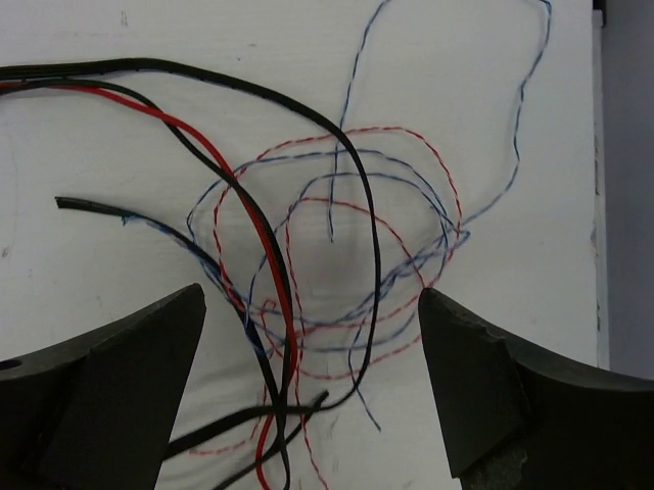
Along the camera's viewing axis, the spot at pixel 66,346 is 8.7 centimeters out.
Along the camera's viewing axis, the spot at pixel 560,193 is 23.2 centimeters out.
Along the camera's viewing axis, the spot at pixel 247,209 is 20.4 centimeters out.
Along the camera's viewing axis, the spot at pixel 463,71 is 21.9 centimeters out.
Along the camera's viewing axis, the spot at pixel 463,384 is 10.2 centimeters out.
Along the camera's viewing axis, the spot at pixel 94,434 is 7.9 centimeters out.
